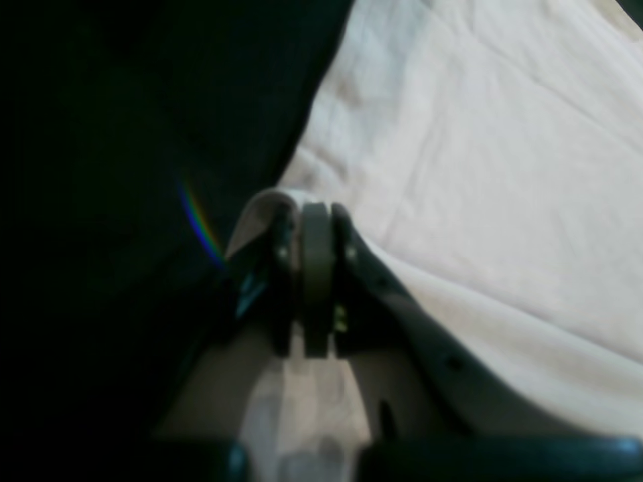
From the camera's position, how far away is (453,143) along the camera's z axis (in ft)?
0.616

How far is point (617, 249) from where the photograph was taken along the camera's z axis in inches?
8.62

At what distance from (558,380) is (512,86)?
0.533 feet

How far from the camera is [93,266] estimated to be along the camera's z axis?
0.376 ft

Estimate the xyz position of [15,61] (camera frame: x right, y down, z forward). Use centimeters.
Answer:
(-10.1, -5.9, 11.5)

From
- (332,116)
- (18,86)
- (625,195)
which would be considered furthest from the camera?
(625,195)

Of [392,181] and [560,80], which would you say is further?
[560,80]

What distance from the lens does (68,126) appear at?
119mm

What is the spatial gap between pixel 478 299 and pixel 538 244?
52mm

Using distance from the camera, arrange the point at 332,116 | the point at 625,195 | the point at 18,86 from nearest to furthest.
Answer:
the point at 18,86 → the point at 332,116 → the point at 625,195

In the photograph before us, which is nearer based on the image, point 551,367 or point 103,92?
point 103,92

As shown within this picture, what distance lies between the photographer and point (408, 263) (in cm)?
16.4

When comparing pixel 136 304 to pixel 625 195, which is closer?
pixel 136 304

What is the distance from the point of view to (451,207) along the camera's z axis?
0.587 feet

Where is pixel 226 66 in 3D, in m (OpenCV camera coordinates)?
(-0.038, -0.070, 0.145)

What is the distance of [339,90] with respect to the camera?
16.8cm

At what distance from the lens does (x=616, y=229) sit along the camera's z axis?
22.2cm

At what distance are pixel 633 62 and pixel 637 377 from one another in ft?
0.727

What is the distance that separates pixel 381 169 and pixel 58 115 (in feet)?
0.412

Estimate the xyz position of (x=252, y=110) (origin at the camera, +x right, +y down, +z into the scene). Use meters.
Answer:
(-0.028, -0.053, 0.147)

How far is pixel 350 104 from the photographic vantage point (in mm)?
169

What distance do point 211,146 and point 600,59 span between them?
27.6cm
